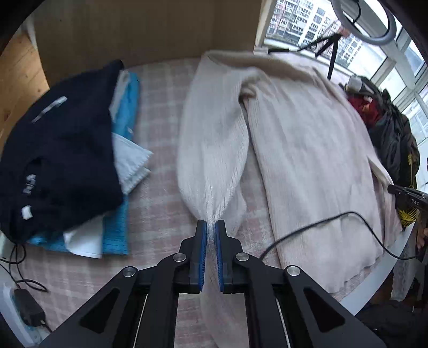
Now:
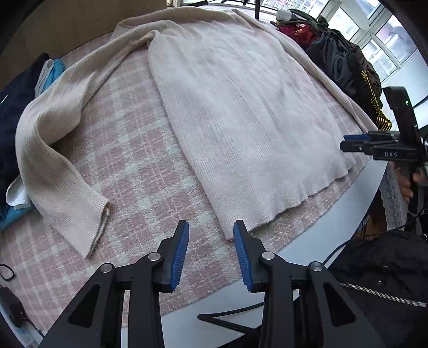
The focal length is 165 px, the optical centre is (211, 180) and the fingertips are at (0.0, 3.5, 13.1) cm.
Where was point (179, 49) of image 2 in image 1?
[279, 122]
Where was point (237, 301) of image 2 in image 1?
out of view
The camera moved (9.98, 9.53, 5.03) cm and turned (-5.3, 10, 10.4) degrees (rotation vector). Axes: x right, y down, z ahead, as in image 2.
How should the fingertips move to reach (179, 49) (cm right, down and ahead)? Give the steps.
Match in image 1: (279, 122)
Lens distortion: too large to triangulate
Estimated depth ≈ 18.8 cm
Right of the camera ≈ -4.9 cm
Down from the camera ≈ -20.0 cm
From the fingertips = (right, down, depth) - fingertips = (-4.9, -20.0, 18.8) - (0.0, 3.5, 13.1) = (-4.9, -23.5, 5.7) cm
Between the fingers? no
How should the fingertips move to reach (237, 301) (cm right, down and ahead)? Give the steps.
Match in image 1: out of view, so can't triangulate
Estimated depth ≈ 12.4 cm
Right of the camera ≈ 2.4 cm
Down from the camera ≈ 11.4 cm
From the fingertips = (right, down, depth) - fingertips = (2.4, 11.4, 12.4) - (0.0, 3.5, 13.1) = (2.4, 7.9, -0.7) cm
Between the fingers? no
